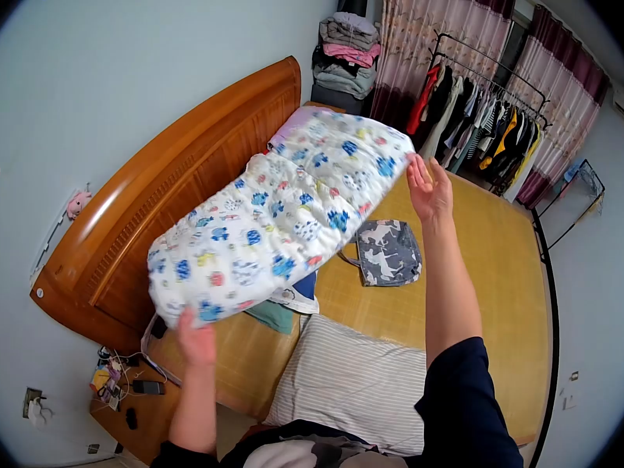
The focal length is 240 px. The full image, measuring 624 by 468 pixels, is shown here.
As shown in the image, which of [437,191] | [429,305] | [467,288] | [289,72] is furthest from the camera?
[289,72]

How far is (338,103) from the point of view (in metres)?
1.99

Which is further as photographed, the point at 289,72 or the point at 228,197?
the point at 289,72

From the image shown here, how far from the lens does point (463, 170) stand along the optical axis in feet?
6.47

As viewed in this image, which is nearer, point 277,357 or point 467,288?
point 467,288

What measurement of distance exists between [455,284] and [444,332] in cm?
7.2

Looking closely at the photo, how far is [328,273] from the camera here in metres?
0.96

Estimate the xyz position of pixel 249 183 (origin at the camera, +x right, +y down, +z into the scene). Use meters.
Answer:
(-0.139, -0.114, 0.522)

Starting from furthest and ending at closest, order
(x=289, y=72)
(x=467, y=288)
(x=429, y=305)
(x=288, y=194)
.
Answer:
(x=289, y=72), (x=288, y=194), (x=429, y=305), (x=467, y=288)

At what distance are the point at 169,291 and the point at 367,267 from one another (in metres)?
0.83

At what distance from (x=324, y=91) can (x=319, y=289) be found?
71.58 inches

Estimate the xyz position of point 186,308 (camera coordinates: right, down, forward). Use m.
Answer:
(-0.186, 0.112, 0.311)

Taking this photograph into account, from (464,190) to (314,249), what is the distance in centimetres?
137.6

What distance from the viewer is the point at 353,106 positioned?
201.5 centimetres

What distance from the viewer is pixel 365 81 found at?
69.19 inches

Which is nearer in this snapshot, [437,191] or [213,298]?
[213,298]

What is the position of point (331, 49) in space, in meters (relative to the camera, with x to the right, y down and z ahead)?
(0.175, -1.525, 1.545)

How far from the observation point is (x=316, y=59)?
5.414ft

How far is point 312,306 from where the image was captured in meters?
0.86

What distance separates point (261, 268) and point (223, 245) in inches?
2.98

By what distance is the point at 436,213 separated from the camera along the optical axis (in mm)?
365

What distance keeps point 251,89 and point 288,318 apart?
1.01 metres

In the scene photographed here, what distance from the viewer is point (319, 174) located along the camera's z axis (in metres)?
0.45
